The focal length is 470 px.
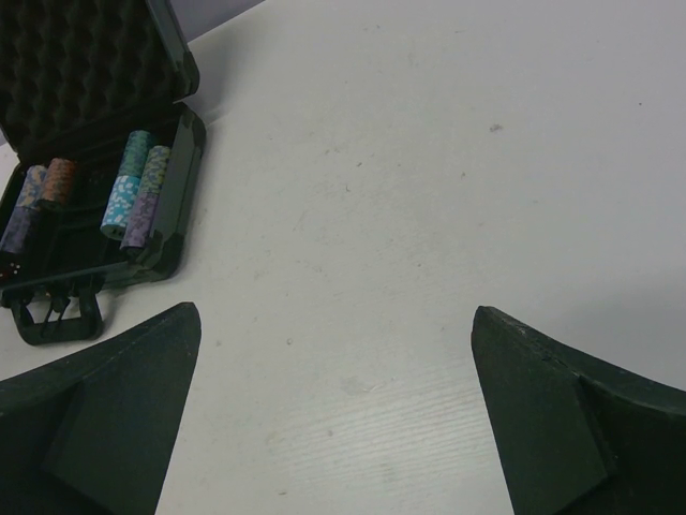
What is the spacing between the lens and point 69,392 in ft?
0.259

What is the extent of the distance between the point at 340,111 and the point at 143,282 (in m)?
0.288

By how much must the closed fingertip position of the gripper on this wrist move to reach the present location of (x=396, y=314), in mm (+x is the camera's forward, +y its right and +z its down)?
(226, 45, 28)

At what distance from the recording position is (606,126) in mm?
367

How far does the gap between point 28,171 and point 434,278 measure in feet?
1.980

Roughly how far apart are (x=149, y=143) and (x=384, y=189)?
321 mm

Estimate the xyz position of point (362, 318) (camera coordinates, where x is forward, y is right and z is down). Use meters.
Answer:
(0.388, 0.017, 0.050)

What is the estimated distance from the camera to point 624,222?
33.0cm

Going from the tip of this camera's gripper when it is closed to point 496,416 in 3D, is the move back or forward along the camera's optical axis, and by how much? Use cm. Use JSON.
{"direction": "back", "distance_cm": 2.3}

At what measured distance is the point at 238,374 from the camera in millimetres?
416

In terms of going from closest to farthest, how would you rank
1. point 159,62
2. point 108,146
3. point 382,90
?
point 382,90, point 159,62, point 108,146

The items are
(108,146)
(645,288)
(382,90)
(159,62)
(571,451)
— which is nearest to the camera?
(571,451)

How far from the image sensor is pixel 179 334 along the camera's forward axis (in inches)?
5.11

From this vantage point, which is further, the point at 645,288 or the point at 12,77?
the point at 12,77

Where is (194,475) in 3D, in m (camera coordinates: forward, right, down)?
(0.392, -0.126, 0.185)

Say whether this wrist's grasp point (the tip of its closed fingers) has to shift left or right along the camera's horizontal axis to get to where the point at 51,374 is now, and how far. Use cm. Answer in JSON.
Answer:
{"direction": "left", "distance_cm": 5.2}

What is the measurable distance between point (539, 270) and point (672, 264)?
0.272 feet

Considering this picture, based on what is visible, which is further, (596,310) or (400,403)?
(400,403)

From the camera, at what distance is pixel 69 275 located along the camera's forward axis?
19.76 inches

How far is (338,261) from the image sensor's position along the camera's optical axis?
0.422m

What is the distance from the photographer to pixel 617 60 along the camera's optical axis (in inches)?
15.24

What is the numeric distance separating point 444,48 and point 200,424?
1.430 ft

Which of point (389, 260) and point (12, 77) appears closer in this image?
point (389, 260)

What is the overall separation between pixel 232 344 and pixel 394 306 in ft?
0.526

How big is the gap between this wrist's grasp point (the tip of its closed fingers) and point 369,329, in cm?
23.5

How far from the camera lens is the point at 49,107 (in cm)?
64.0

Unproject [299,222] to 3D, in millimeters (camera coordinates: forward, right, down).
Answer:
(461, -43, -34)
